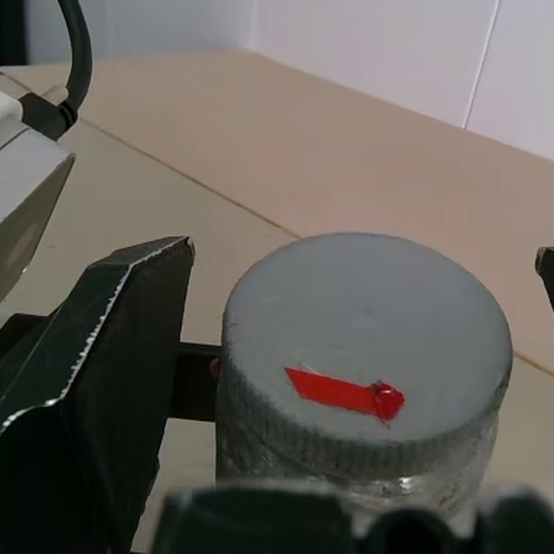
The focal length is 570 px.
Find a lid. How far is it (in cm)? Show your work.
Location: (367, 323)
Opposite edges: (222, 344), (510, 365)
Size in the image = √((510 − 222)² + (365 − 344)²) = 289 px
Actual size ≈ 4.1 cm
Distance from the camera = focal length × actual size / size in the image = 570 × 4.1 / 289 = 8.1 cm
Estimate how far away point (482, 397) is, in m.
0.076
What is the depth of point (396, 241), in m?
0.102
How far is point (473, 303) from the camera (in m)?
0.090
